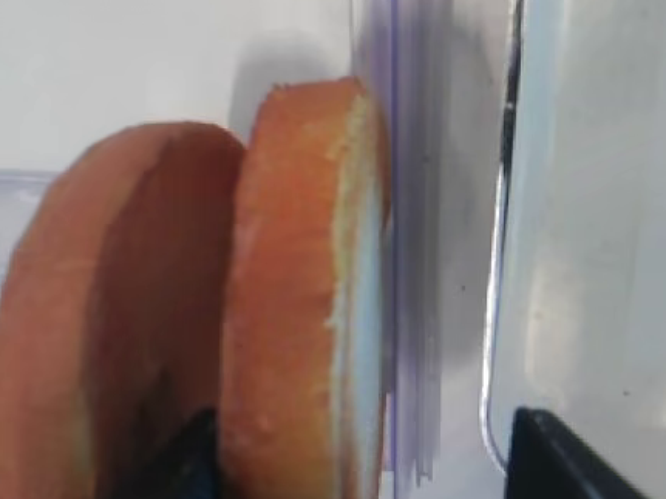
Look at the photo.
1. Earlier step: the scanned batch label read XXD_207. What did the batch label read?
XXD_207
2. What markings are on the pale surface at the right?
It has a few small dark specks scattered on it.
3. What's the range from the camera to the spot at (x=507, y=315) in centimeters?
About 19.0 centimetres
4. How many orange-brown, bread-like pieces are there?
Two
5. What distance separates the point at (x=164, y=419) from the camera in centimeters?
About 12.5 centimetres
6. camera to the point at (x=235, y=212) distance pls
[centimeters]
About 10.1 centimetres
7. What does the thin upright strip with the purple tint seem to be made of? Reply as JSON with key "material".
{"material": "clear plastic"}
